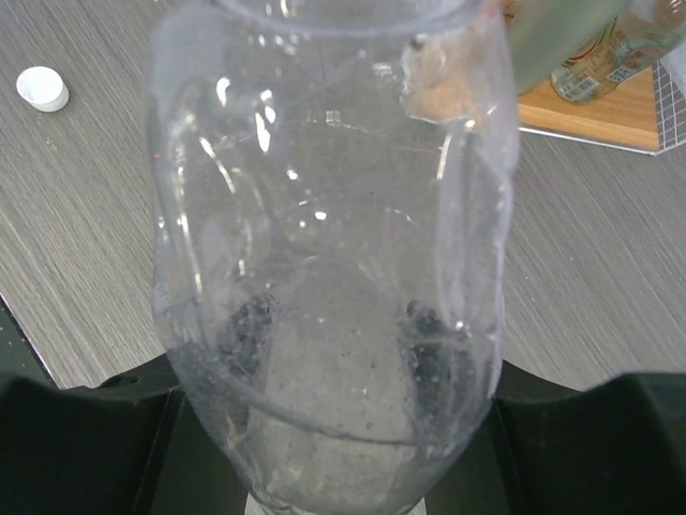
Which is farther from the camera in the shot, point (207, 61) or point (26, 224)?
point (207, 61)

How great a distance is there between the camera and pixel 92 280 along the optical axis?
1.035ft

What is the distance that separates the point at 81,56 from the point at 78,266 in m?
0.17

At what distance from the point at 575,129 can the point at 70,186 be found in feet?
1.55

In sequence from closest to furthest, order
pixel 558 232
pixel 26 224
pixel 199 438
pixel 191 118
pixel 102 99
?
pixel 199 438 < pixel 26 224 < pixel 102 99 < pixel 191 118 < pixel 558 232

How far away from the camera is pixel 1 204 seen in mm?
310

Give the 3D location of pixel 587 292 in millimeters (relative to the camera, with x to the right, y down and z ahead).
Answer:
(244, 35, 417)

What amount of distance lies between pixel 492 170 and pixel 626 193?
0.16m

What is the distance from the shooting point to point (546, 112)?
0.43 metres

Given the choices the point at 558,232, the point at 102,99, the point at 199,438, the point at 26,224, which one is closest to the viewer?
the point at 199,438

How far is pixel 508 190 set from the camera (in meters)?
0.41

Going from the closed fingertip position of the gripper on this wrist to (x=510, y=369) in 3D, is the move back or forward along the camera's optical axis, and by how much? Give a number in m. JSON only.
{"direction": "back", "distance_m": 0.065}

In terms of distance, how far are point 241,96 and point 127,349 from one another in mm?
249

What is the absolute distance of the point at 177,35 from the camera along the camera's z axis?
382 millimetres

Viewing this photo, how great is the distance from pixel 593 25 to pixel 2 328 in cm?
49.6

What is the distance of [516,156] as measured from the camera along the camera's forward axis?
42.1 centimetres

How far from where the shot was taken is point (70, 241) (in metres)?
0.32

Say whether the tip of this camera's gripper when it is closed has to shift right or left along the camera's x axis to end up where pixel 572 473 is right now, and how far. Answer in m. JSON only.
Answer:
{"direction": "right", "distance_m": 0.029}

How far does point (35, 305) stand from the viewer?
30.4 centimetres

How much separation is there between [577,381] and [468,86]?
0.31 m

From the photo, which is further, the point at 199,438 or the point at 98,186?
the point at 98,186

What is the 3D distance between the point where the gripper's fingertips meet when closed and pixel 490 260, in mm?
284

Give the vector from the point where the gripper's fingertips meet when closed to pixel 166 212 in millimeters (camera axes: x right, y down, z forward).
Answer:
(-145, -54, 197)

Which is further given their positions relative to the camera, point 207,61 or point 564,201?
point 564,201

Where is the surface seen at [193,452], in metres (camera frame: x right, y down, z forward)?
(-0.028, 0.036, 0.078)

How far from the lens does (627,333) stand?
0.42 metres

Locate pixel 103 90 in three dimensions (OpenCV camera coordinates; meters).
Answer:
(-0.198, -0.136, 0.341)
